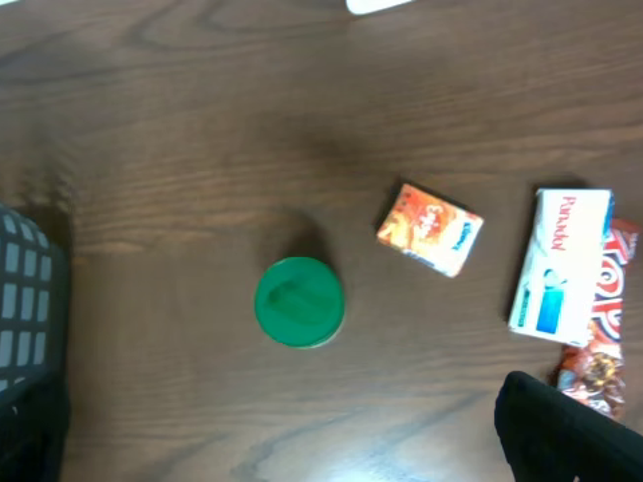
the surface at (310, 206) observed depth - 41.7 centimetres
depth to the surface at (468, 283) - 39.1 centimetres
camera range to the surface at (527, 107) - 42.3 centimetres
